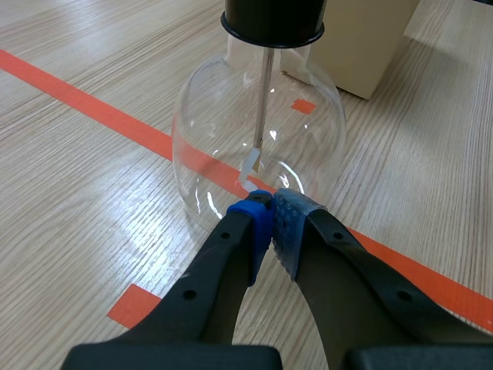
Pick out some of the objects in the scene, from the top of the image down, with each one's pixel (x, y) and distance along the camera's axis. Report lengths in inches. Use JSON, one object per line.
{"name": "black cylindrical cap", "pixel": [280, 24], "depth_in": 4.1}
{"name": "cardboard box", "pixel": [360, 38], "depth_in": 9.9}

